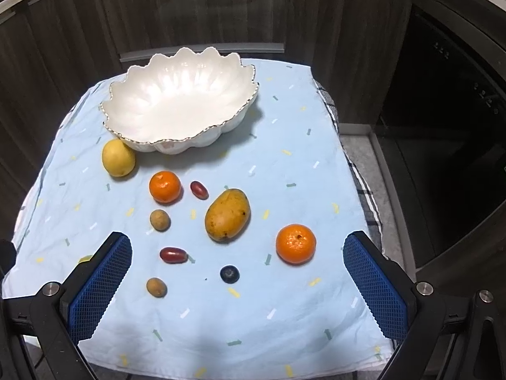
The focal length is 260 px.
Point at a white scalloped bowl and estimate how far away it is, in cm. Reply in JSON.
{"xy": [171, 104], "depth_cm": 49.4}
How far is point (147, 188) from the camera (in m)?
0.371
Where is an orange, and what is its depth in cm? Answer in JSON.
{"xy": [295, 240], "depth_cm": 27.2}
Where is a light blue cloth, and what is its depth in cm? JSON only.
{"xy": [286, 322], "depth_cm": 23.5}
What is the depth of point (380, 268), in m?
0.074
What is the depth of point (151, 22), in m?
0.721
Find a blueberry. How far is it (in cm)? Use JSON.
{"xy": [230, 273], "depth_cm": 27.4}
